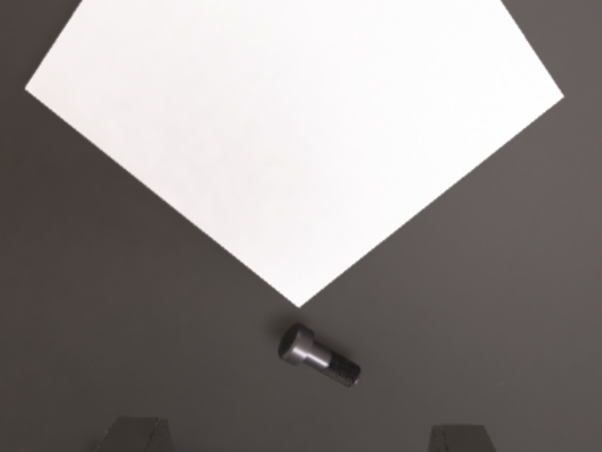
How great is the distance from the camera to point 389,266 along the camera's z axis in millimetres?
174

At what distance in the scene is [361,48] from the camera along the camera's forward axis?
137mm

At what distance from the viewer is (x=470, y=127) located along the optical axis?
145mm

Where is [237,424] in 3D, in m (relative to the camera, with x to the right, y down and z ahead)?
(-0.029, 0.092, 0.216)

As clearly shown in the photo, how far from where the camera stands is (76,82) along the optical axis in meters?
0.14

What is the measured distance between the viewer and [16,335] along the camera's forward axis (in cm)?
19.5

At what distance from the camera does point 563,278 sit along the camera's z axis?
6.86 inches

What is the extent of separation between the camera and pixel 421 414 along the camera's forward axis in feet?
0.69

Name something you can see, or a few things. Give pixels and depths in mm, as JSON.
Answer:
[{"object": "bolt", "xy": [316, 356], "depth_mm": 180}, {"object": "tile", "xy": [294, 73], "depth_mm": 141}]

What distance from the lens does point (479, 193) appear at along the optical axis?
160 millimetres

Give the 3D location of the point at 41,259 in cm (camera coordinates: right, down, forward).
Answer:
(-9.2, 1.3, 17.8)
